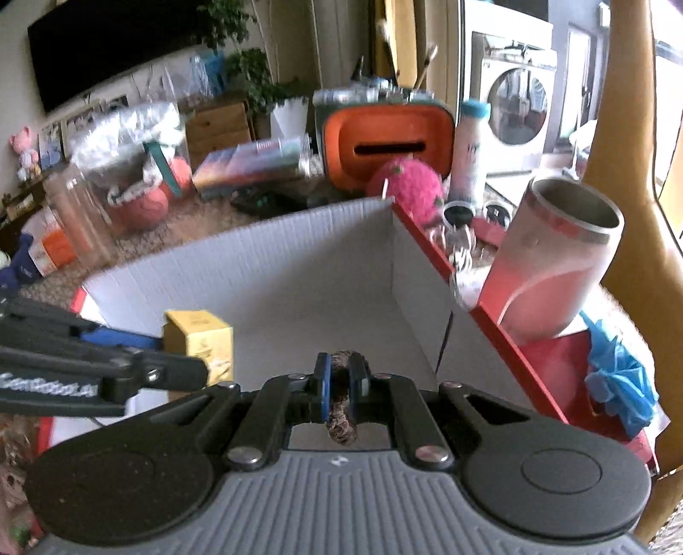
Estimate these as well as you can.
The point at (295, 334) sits 11.5 in from the camera.
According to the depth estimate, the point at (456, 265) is 12.9 in from the camera.
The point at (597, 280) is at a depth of 7.5 in.
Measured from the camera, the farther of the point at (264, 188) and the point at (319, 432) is the point at (264, 188).
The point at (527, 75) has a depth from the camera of 49.6 in.
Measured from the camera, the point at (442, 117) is 14.7 in away.
